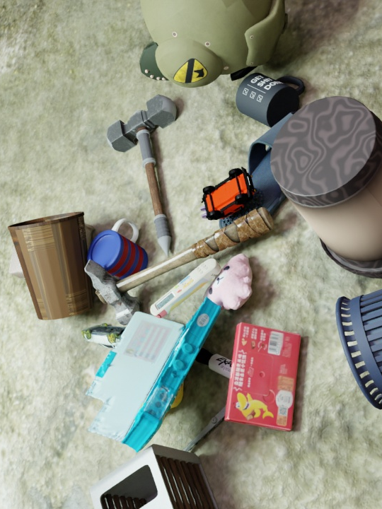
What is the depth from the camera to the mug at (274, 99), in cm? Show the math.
Opposite edges: (237, 90), (304, 90)
True size across the view ~ 11.0 cm
Size in the image = 304 - 237 = 67 px
Focal length ~ 650 px
Distance = focal length * true size / size in the image = 650 * 11.0 / 67 = 106.7 cm
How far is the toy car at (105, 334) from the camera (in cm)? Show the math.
Opposite edges: (81, 331), (121, 337)
True size across the view ~ 6.7 cm
Size in the image = sqrt((121 - 81)**2 + (337 - 331)**2) = 40 px
Distance = focal length * true size / size in the image = 650 * 6.7 / 40 = 108.9 cm
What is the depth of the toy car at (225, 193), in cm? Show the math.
Opposite edges: (203, 215), (252, 182)
True size across the view ~ 9.0 cm
Size in the image = sqrt((252 - 203)**2 + (215 - 182)**2) = 59 px
Distance = focal length * true size / size in the image = 650 * 9.0 / 59 = 99.2 cm
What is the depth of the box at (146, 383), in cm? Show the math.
Opposite edges: (206, 298), (127, 446)
True size across the view ~ 24.1 cm
Size in the image = sqrt((206 - 127)**2 + (446 - 298)**2) = 168 px
Distance = focal length * true size / size in the image = 650 * 24.1 / 168 = 93.2 cm
